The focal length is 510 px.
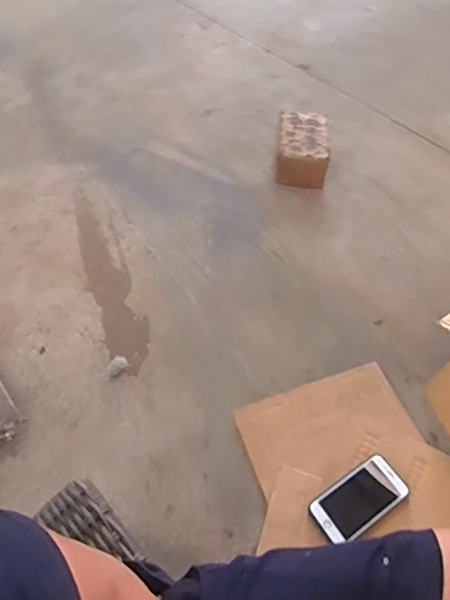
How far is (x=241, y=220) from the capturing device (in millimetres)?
1233

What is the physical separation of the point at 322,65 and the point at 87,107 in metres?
0.809

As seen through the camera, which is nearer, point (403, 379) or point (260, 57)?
point (403, 379)

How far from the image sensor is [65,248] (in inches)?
46.57

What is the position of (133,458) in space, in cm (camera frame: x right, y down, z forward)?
(-15.7, 27.1, 90.2)

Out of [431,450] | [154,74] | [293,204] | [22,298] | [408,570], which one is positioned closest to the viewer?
[408,570]

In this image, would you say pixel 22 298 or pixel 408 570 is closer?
pixel 408 570

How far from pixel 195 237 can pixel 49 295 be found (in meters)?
0.356

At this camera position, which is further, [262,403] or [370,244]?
[370,244]

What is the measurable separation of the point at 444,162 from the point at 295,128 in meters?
0.467

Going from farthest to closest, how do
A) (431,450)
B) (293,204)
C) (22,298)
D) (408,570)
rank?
(293,204), (22,298), (431,450), (408,570)

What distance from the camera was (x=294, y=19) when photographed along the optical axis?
6.350 feet

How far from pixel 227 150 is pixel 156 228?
359 mm

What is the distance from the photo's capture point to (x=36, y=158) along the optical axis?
53.77 inches

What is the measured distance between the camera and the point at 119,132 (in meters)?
1.460

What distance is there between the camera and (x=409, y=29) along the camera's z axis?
1793 millimetres

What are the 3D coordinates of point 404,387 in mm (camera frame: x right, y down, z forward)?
(342, 165, 985)

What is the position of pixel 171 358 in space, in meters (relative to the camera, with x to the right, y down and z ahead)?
(-0.103, 0.112, 1.002)

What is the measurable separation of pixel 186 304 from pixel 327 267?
13.27 inches

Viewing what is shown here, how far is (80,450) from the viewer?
910mm

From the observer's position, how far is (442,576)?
0.456 meters

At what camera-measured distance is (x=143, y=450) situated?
0.909 meters

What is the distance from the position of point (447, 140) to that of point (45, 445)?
1.359 m
